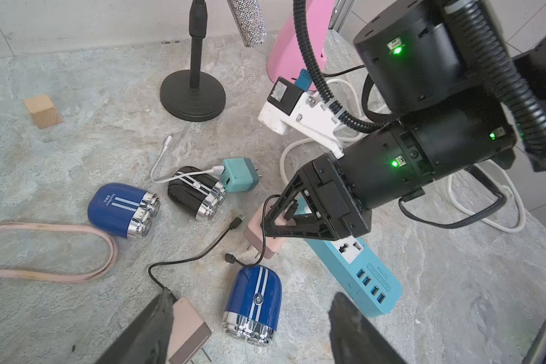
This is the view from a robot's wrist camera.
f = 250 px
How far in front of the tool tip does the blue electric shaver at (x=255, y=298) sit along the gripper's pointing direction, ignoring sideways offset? Roughly 11.2 centimeters.
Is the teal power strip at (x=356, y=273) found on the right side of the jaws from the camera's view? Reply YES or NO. YES
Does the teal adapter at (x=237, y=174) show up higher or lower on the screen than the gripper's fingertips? The teal adapter at (x=237, y=174) is higher in the shot.
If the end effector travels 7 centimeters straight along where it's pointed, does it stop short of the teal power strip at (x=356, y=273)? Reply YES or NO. YES
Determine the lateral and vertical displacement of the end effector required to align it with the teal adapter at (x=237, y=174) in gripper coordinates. Aligning the claw with the teal adapter at (x=237, y=174) in the gripper's frame takes 2.0 centimeters to the left and 8.4 centimeters down.
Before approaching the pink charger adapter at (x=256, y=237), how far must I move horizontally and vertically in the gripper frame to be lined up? The sideways and vertical offset from the gripper's axis to the pink charger adapter at (x=256, y=237) is 0.6 centimeters to the right and 13.3 centimeters down.
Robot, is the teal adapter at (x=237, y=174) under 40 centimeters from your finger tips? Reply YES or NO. YES
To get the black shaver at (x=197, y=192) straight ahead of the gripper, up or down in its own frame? For pointing at the black shaver at (x=197, y=192), the required vertical shift in the gripper frame is down.
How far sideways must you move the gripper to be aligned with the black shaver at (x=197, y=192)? Probably 7.0 centimeters to the left.
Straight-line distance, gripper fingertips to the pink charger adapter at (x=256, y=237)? The fingertips are 22.0 centimeters from the pink charger adapter at (x=256, y=237).
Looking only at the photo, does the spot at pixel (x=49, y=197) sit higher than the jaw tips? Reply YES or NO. YES.
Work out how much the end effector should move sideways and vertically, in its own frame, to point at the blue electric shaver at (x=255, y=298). To line the gripper up with the blue electric shaver at (x=255, y=298) in its own frame, it should move 0.4 centimeters to the right and 15.3 centimeters down.
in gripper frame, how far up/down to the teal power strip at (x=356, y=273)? The TCP, moving up or down in the gripper's own frame to center on the teal power strip at (x=356, y=273), needs to go 16.9 centimeters down.
